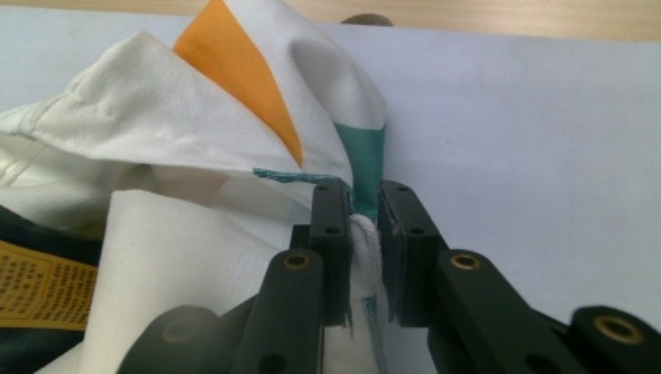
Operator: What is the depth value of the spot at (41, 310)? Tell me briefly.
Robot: I'd say 10.5 cm.
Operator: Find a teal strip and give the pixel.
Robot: (364, 167)
